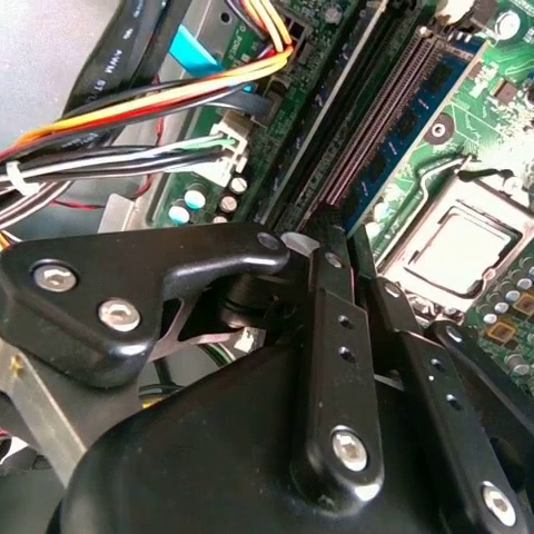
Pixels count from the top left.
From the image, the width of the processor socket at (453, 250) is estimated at 5.4 cm.
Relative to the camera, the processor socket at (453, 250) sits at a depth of 18.4 cm.
